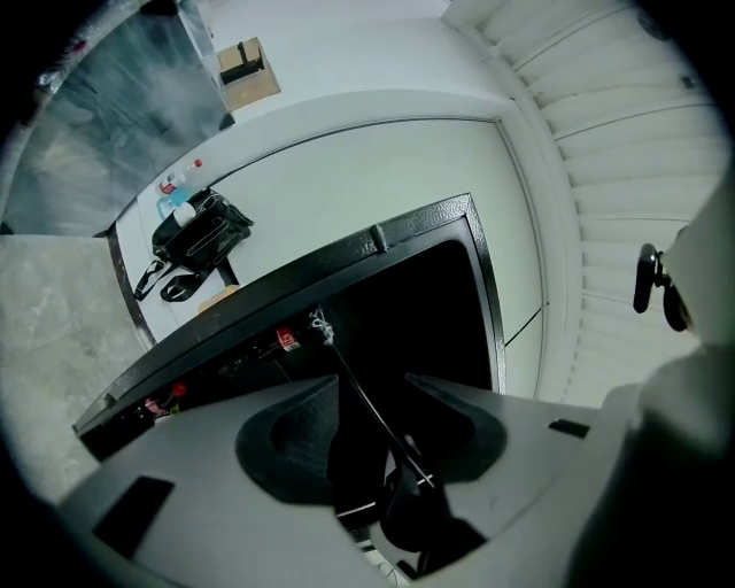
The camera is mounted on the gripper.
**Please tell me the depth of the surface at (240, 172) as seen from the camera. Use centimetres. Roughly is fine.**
60 centimetres

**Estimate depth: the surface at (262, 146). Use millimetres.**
564 millimetres

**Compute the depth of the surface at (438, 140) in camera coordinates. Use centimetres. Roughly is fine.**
80 centimetres

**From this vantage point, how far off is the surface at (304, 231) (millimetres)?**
700 millimetres

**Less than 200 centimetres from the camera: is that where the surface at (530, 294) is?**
Yes

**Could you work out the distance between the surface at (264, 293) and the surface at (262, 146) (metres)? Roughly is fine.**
0.90 metres

